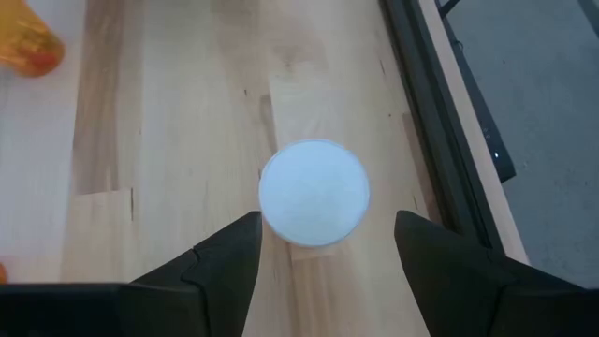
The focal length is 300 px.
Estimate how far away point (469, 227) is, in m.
0.17
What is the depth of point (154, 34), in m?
0.23
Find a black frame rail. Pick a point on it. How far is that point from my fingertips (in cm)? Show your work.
Where the fingertips would meet: at (331, 222), depth ≈ 10.9 cm
Black frame rail: at (440, 122), depth ≈ 19.4 cm
Ahead = object depth − fingertip depth = 19.4 − 10.9 = 8.5 cm
Right of the fingertips ≈ 7.9 cm
Down from the fingertips ≈ -5.0 cm
Distance = √(ahead² + right² + down²) = √(8.5² + 7.9² + (-5.0)²) = 12.6 cm
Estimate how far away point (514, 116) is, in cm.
120.0
